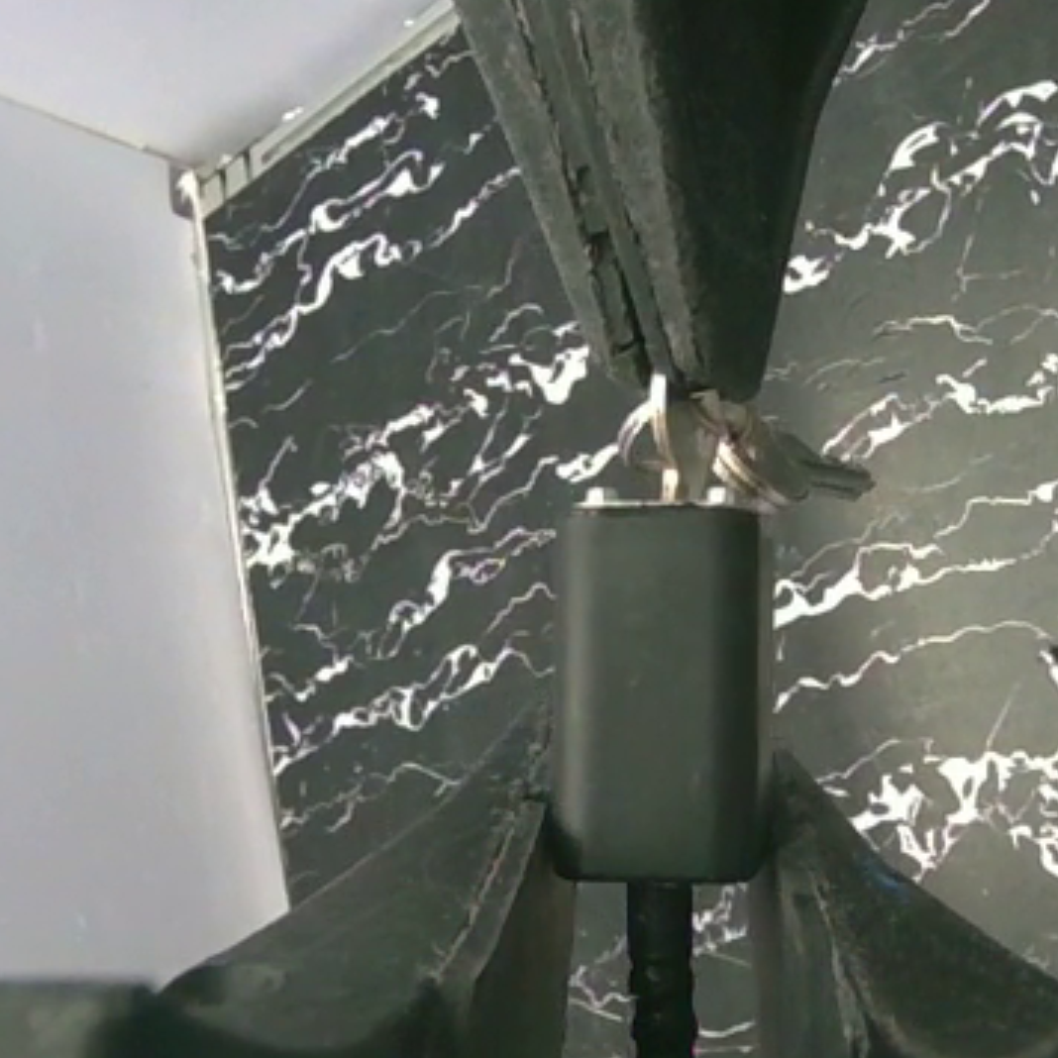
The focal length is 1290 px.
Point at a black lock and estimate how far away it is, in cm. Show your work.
Location: (661, 729)
Opposite edges: (662, 503), (662, 881)
Apparent span = 881 − 503 = 378 px
Physical span ≈ 3.0 cm
Depth = focal length × physical span / apparent span = 1290 × 3.0 / 378 = 10.2 cm
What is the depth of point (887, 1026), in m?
0.066
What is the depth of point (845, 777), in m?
0.575
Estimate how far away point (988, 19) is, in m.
0.552
